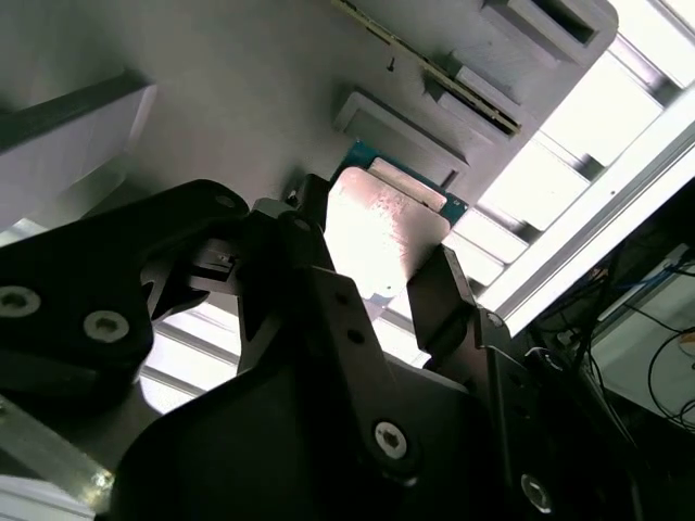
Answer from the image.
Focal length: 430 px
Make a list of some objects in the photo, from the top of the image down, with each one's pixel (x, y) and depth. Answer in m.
thin yellowish circuit board: [465, 93]; 0.149 m
black cable: [584, 346]; 0.970 m

